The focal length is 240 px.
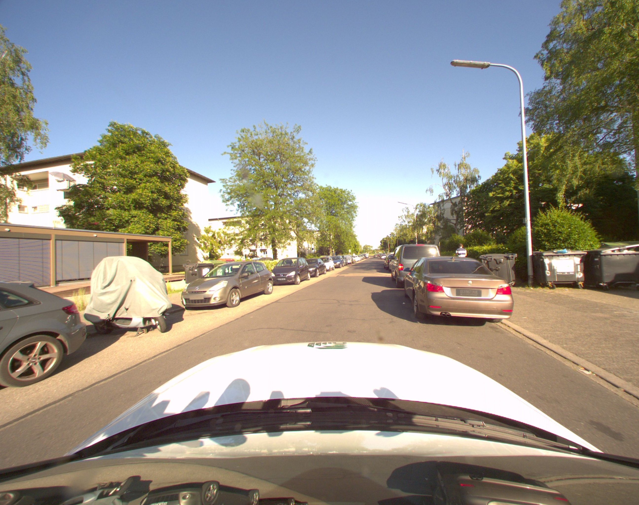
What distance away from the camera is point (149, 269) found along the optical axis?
543 cm

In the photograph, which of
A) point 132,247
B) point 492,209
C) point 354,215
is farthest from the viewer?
point 354,215

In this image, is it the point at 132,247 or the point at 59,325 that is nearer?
the point at 59,325

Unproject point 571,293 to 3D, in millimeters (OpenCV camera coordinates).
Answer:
(7645, 1288, 7398)

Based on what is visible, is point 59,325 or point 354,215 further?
point 354,215

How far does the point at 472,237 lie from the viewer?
56.6 ft

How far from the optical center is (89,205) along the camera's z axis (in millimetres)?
18325

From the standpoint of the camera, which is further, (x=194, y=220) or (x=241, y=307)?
(x=194, y=220)

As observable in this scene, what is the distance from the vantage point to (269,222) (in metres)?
26.1

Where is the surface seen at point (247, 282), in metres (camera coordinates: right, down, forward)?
(-2.74, 1.13, 8.60)

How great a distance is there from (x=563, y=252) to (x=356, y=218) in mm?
62696

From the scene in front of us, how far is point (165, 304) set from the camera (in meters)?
5.17

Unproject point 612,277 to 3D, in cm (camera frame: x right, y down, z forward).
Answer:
(919, 83, 760)

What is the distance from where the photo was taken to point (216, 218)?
66.6 meters

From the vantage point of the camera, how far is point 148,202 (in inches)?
769

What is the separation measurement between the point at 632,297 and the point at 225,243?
1260 inches

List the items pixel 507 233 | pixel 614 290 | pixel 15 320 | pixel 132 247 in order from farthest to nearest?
pixel 507 233, pixel 132 247, pixel 614 290, pixel 15 320

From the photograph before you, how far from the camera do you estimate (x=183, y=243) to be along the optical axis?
74.1ft

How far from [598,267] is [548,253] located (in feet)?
4.31

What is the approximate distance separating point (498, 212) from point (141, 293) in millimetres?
44452

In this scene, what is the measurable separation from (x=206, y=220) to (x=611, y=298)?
1494 inches

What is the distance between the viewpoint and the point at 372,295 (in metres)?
8.84

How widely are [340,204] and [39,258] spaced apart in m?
60.0
